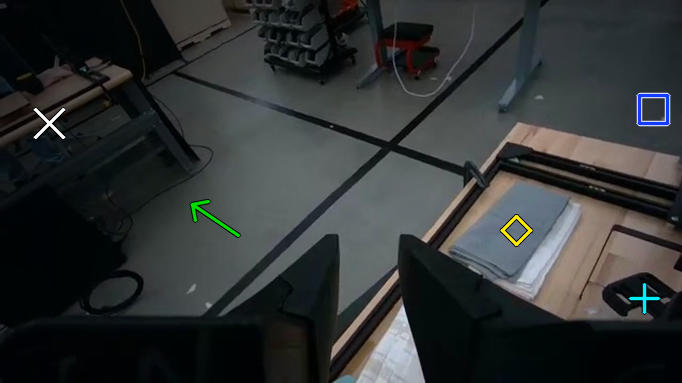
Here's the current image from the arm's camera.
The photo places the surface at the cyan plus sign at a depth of 0.36 m.
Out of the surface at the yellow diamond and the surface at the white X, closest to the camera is the surface at the yellow diamond.
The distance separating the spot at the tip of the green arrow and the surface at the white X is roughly 0.93 m.
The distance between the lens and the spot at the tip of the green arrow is 2.50 m.
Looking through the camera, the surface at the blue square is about 2.08 m away.
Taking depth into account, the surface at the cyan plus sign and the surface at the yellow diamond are 0.31 m apart.
